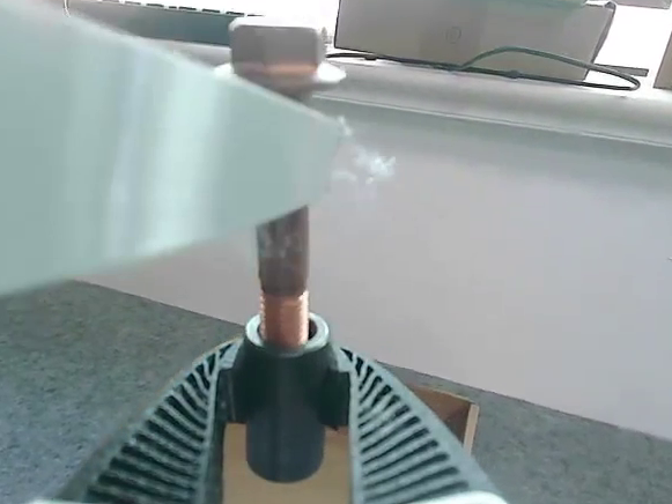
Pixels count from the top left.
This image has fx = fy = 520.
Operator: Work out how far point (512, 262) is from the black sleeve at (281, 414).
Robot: 329 millimetres
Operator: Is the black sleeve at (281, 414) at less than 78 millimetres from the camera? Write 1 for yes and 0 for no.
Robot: 0
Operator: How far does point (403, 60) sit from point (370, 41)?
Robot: 24 millimetres
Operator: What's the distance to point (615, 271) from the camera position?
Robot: 383 millimetres
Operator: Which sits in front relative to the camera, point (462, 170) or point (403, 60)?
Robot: point (403, 60)
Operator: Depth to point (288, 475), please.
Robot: 120 millimetres
